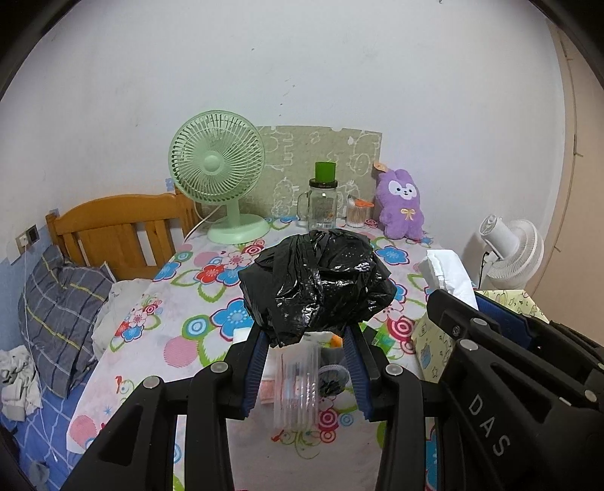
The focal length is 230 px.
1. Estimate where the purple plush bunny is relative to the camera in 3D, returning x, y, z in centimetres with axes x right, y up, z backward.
(26.0, 12.5, -57.7)
